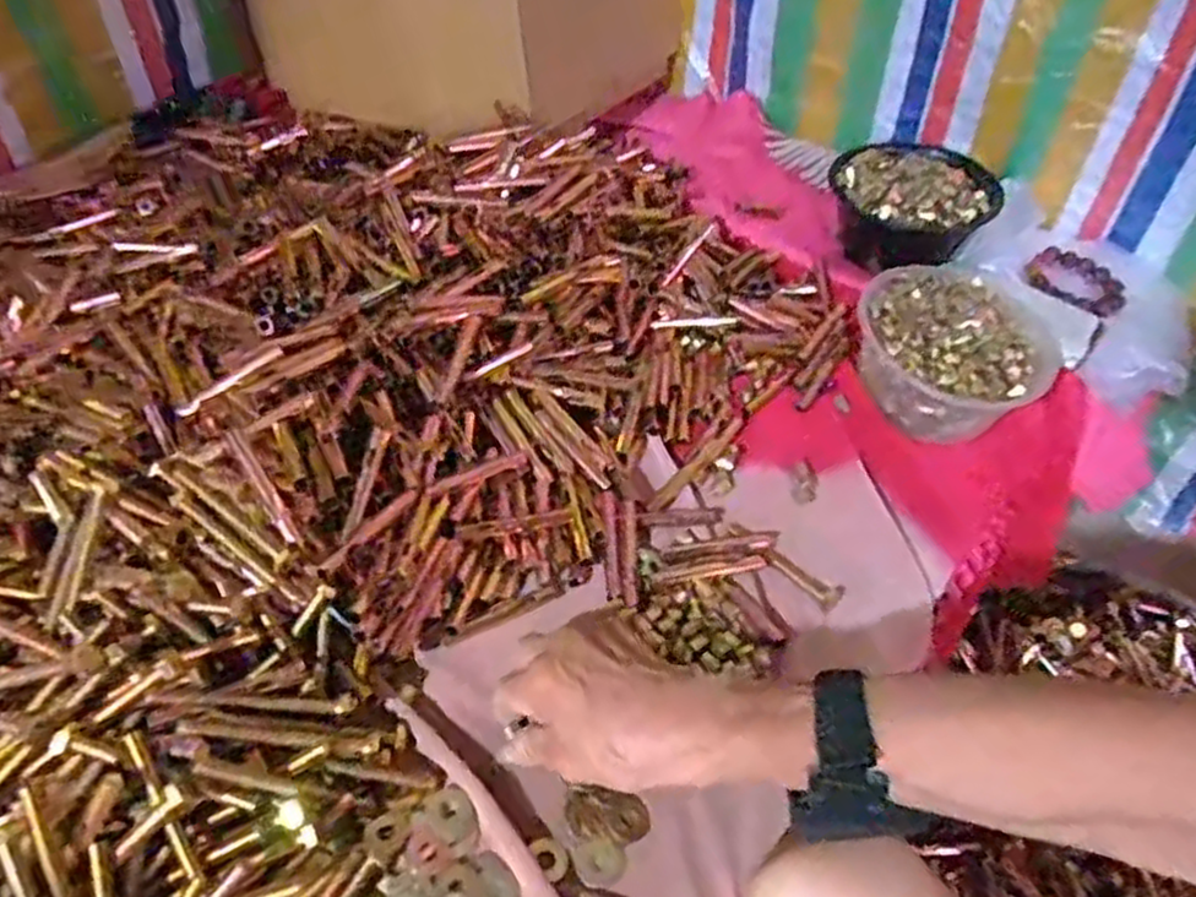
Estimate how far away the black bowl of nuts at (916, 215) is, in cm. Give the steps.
Endpoints: (831, 190), (1003, 190)
Real size ~ 17.2 cm
Apparent size = 1003 - 831 = 172 px
Focal length ~ 860 px
Depth = focal length * real size / apparent size = 860 * 17.2 / 172 = 86.0 cm
